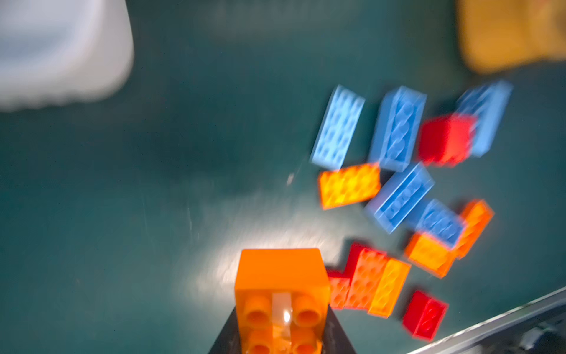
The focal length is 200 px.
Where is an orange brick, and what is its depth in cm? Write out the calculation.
Pixel: (352, 185)
Edges: (347, 168), (353, 203)
Size in the image = sqrt((353 - 347)^2 + (203 - 168)^2) = 36 px
Physical size: about 3.6 cm
Distance = focal length * physical size / size in the image = 200 * 3.6 / 36 = 20.0 cm
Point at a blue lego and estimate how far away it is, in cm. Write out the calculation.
Pixel: (401, 107)
Edges: (376, 123), (417, 133)
Size in the image = sqrt((417 - 376)^2 + (133 - 123)^2) = 42 px
Physical size: about 4.0 cm
Distance = focal length * physical size / size in the image = 200 * 4.0 / 42 = 19.0 cm
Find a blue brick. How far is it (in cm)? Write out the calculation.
Pixel: (407, 186)
Edges: (376, 222), (424, 167)
Size in the image = sqrt((424 - 376)^2 + (222 - 167)^2) = 73 px
Physical size: about 7.4 cm
Distance = focal length * physical size / size in the image = 200 * 7.4 / 73 = 20.3 cm
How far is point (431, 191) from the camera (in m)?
0.242
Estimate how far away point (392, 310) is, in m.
0.259
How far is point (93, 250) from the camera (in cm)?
17.3
